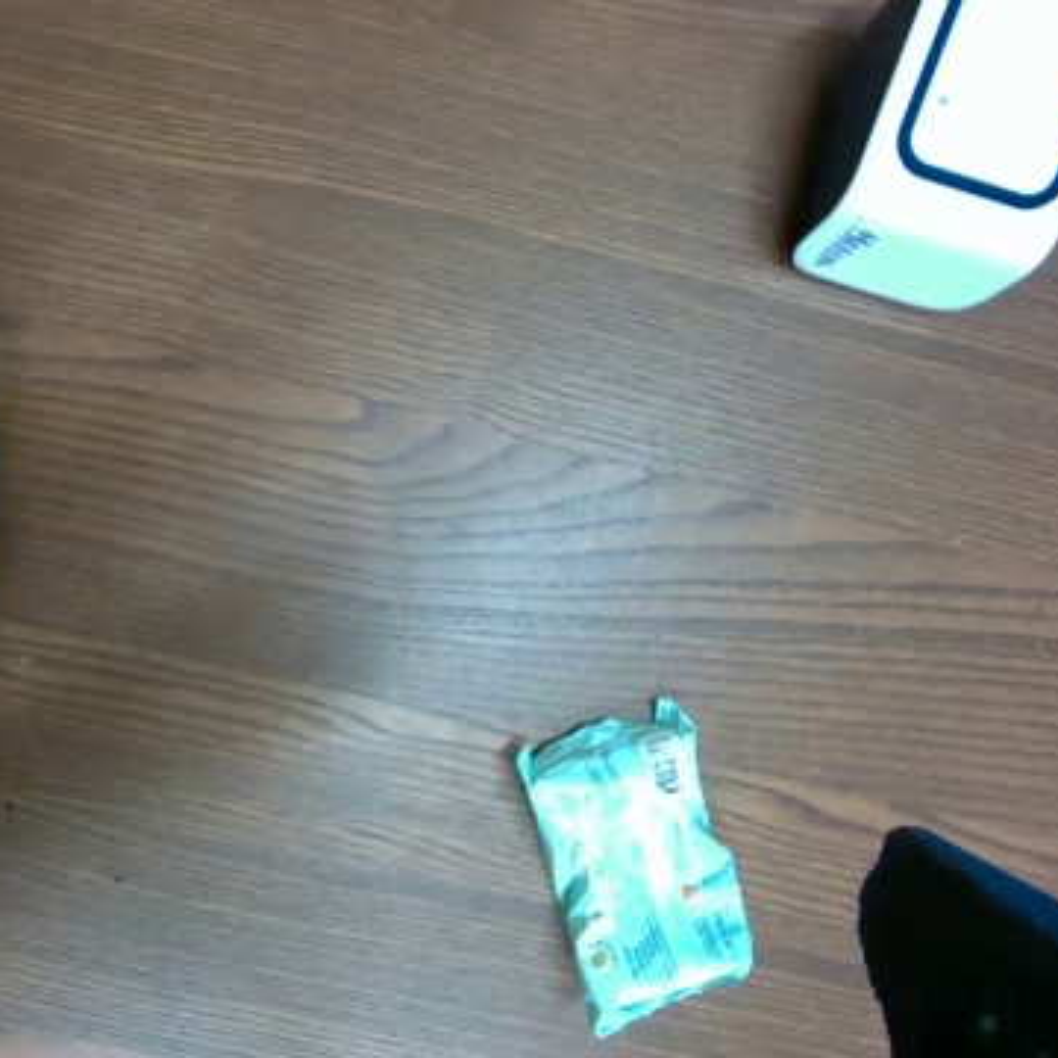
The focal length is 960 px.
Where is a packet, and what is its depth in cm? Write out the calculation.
Location: (642, 865)
Edges: (599, 721), (679, 998)
Span in the image = √((679 − 599)² + (998 − 721)²) = 288 px
Physical span ≈ 11.3 cm
Depth = focal length × physical span / span in the image = 960 × 11.3 / 288 = 37.7 cm
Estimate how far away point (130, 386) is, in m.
0.400
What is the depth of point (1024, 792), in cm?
43.3
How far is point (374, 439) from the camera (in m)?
0.409
